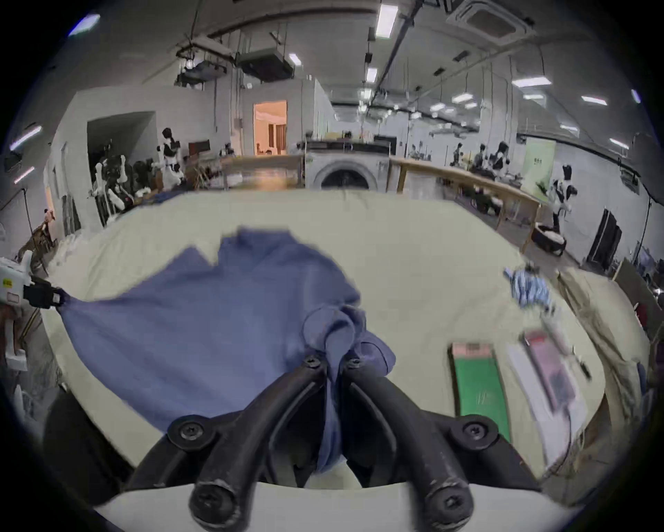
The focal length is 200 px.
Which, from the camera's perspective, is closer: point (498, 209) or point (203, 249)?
point (203, 249)

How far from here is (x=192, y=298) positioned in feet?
0.71

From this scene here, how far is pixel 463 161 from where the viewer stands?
469.9 cm

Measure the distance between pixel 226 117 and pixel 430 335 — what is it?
6.72 m

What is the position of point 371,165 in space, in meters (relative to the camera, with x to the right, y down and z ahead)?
(0.272, -0.693, 1.220)

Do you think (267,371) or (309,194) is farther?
(309,194)

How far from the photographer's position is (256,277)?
30.9 centimetres

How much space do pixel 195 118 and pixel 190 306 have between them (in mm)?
6413

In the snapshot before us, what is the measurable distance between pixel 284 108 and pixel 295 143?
4.095 ft

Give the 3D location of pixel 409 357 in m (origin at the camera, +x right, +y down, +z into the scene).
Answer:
(0.095, 0.111, 0.212)

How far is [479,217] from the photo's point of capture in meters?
2.87

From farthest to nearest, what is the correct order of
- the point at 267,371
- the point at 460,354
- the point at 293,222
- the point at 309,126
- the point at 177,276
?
the point at 309,126 > the point at 293,222 > the point at 177,276 > the point at 460,354 > the point at 267,371

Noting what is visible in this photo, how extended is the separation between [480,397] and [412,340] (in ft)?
0.39

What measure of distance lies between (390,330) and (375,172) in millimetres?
1262

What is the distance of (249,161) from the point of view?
4.324 feet

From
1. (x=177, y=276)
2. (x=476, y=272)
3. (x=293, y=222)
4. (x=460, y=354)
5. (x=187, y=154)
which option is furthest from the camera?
(x=187, y=154)

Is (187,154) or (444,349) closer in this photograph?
(444,349)

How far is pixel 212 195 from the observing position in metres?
0.94

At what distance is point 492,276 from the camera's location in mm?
359

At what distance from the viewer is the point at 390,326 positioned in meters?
0.25

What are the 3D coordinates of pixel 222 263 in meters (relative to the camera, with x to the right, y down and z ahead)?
(-0.206, -0.006, 0.335)

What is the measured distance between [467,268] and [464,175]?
3.861ft

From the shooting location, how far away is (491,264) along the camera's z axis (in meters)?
0.40
